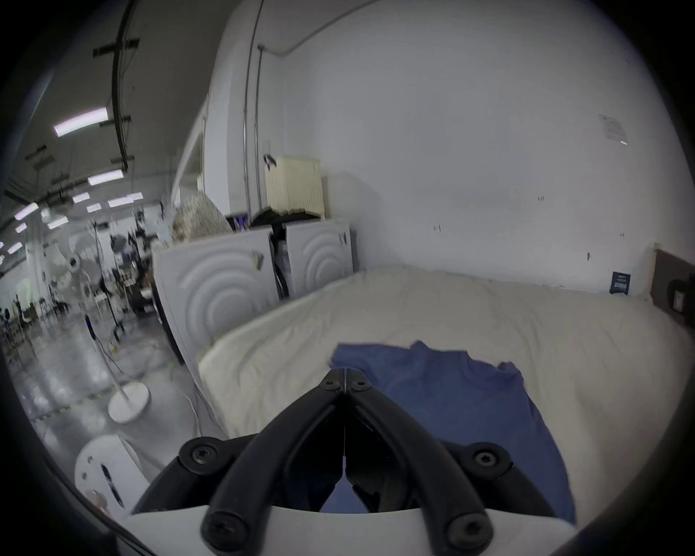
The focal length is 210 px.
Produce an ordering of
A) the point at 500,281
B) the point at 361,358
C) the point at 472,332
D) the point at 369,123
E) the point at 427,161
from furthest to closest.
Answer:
1. the point at 369,123
2. the point at 427,161
3. the point at 500,281
4. the point at 472,332
5. the point at 361,358

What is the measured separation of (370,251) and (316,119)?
4.274ft

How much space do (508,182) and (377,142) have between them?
2.964 ft

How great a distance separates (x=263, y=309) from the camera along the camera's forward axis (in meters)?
0.948

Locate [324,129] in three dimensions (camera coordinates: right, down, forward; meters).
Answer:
(-0.196, -1.281, 1.456)

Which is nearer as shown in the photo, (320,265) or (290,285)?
(290,285)

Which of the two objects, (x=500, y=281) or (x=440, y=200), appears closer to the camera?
(x=500, y=281)

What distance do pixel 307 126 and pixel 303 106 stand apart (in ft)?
0.867

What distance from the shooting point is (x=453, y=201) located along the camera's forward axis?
1058mm

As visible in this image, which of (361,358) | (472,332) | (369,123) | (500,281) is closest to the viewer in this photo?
(361,358)

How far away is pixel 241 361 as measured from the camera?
1.602ft

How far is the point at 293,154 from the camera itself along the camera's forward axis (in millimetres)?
1755

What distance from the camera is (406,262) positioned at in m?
1.370

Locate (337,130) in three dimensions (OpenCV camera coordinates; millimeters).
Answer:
(-87, -1202, 1391)

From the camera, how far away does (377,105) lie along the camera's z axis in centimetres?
112.4

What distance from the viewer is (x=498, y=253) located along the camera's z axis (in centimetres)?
96.8

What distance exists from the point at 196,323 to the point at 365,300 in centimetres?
70.1

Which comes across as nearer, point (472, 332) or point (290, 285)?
point (472, 332)

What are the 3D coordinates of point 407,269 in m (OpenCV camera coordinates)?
(0.358, -0.058, 1.206)

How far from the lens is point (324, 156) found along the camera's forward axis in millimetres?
1544

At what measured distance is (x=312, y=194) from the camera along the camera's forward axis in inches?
56.35

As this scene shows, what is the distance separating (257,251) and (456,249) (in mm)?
1099

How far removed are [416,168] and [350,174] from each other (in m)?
0.532
